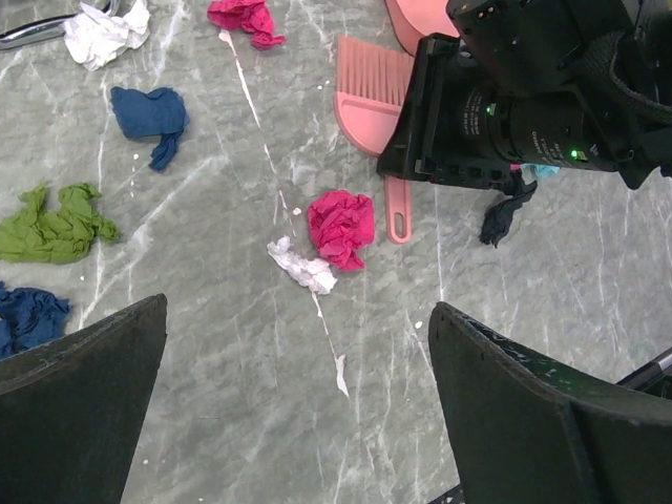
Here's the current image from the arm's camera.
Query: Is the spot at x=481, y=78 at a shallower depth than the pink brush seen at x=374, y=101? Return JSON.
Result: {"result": true}
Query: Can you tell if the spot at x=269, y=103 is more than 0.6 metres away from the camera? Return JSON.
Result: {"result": false}
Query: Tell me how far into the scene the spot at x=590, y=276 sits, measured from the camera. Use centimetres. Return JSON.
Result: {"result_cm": 50}
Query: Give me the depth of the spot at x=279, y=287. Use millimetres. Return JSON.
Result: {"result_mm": 348}
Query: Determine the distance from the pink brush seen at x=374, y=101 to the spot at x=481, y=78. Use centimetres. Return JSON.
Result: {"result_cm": 14}
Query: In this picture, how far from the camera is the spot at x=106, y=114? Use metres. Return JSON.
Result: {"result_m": 0.32}
